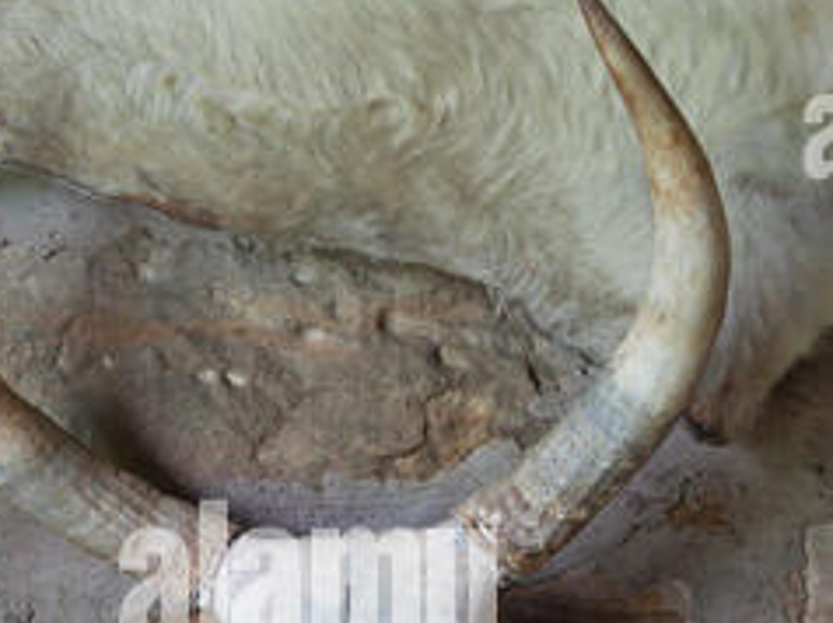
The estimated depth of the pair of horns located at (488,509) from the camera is 2.33 metres.
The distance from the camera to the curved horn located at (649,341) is 2.26 metres.
